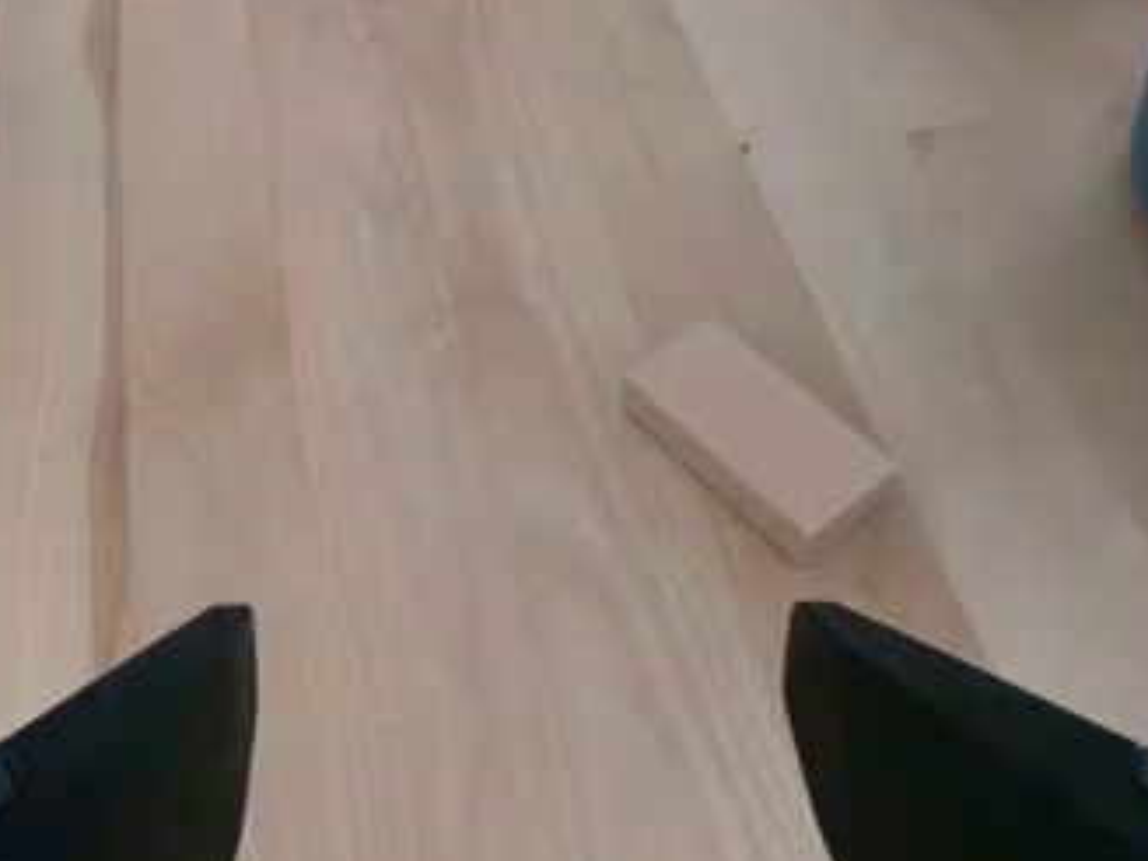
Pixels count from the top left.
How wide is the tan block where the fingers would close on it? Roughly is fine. 0.03 m
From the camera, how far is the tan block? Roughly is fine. 0.26 m
